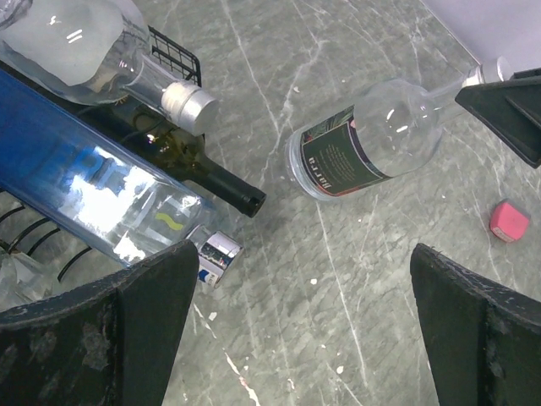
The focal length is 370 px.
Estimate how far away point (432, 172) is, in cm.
51.6
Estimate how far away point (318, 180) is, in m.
0.374
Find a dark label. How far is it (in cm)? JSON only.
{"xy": [337, 160], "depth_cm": 33.8}
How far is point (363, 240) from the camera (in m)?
0.444
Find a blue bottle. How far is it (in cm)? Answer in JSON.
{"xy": [62, 169], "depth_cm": 21.9}
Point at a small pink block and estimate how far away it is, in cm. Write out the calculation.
Location: (510, 222)
Edge pixels: (496, 237), (519, 207)
Size in the image = sqrt((519 - 496)**2 + (237 - 207)**2) = 38 px
Real size ~ 5.4 cm
Distance from the camera = focal length * real size / size in the image = 370 * 5.4 / 38 = 52.6 cm
